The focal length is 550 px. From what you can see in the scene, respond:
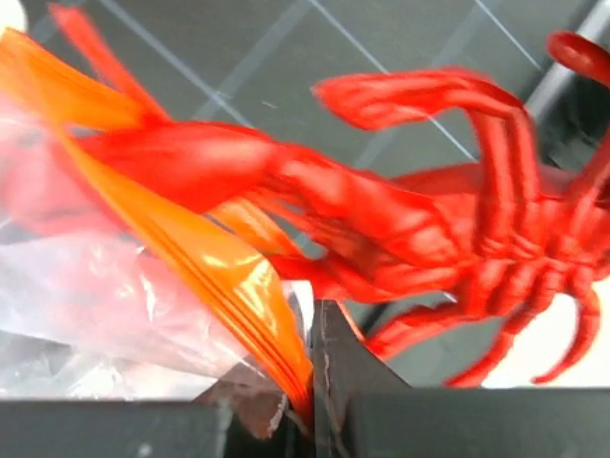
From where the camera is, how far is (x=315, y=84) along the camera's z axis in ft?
1.336

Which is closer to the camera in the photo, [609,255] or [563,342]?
[609,255]

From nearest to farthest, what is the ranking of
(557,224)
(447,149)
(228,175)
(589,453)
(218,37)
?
(589,453), (228,175), (557,224), (218,37), (447,149)

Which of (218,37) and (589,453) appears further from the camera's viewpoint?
(218,37)

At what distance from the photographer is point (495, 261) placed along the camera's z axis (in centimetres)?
18.2

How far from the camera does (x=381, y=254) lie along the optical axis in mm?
173

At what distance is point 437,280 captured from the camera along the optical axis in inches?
7.13

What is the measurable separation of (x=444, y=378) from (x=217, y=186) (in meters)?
0.332

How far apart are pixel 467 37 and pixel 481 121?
32.0 cm

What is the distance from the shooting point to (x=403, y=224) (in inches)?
6.52

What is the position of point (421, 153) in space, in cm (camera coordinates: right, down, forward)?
(9.2, -5.9, 42.9)

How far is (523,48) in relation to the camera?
0.459 metres

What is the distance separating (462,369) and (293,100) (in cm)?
24.5

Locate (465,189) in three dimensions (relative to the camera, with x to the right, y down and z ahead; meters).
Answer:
(0.051, -0.012, 0.174)

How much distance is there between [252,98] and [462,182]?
246mm

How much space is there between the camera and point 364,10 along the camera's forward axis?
420mm

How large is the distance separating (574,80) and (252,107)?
10.87 inches

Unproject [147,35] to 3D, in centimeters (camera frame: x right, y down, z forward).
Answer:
(-10.6, -13.0, 37.6)

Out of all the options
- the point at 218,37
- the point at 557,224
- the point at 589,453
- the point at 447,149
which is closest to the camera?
the point at 589,453

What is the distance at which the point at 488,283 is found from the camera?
186mm

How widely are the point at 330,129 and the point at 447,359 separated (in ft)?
0.654

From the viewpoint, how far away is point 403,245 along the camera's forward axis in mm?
169

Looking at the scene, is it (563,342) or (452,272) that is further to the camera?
(563,342)
